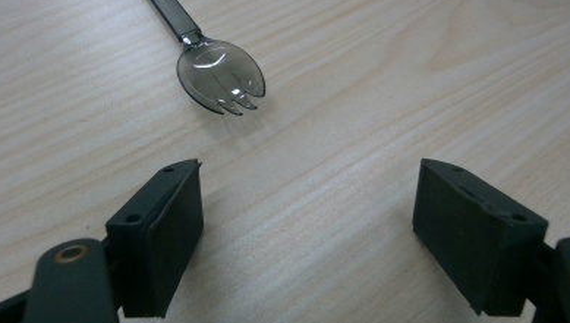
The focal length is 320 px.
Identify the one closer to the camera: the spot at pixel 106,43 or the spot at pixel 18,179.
The spot at pixel 18,179

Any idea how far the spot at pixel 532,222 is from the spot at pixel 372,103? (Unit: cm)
8.2 centimetres

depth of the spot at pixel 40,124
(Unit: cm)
12.5 centimetres

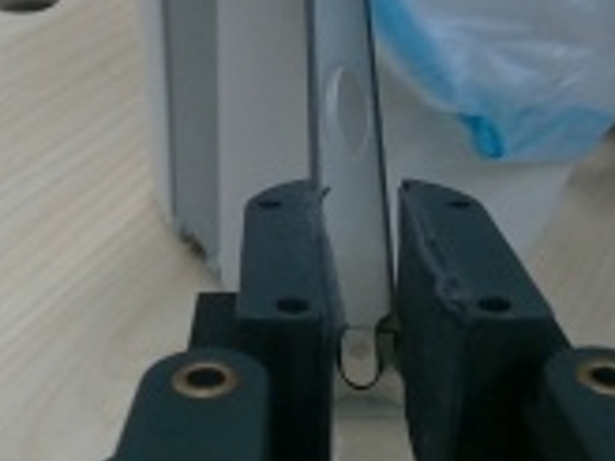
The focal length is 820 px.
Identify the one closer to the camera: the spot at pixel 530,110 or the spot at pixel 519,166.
The spot at pixel 530,110

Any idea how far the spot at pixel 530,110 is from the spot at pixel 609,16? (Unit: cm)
3.6 centimetres

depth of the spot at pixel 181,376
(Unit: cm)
7.2 centimetres

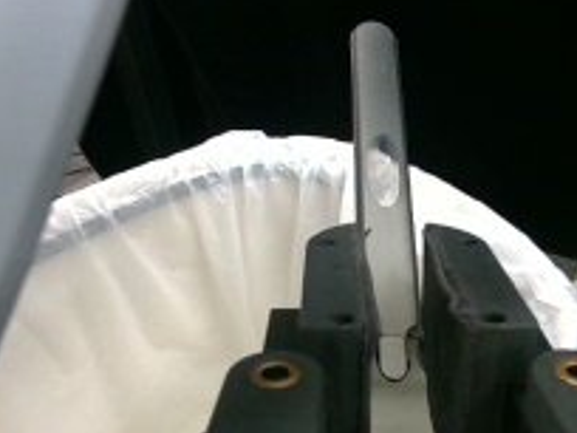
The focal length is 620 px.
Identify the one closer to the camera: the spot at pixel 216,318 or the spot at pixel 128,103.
The spot at pixel 216,318

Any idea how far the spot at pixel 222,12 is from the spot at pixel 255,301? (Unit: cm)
113.7 centimetres

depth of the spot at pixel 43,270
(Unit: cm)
24.5 centimetres

